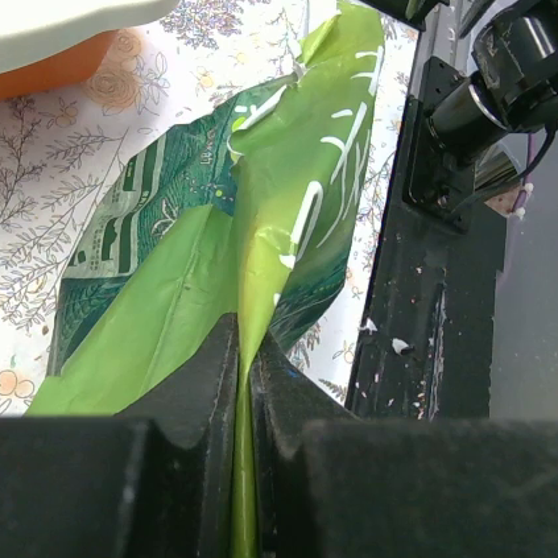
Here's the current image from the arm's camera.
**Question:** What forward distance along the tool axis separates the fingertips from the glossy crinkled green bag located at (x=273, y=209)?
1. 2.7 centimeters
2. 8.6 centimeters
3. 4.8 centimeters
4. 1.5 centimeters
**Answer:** 4

